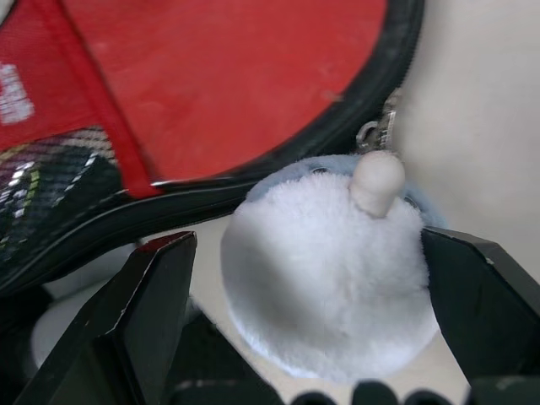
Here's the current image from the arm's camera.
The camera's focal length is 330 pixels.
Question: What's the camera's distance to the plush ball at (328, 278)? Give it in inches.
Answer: ~4 inches.

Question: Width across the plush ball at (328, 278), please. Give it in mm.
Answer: ~60 millimeters.

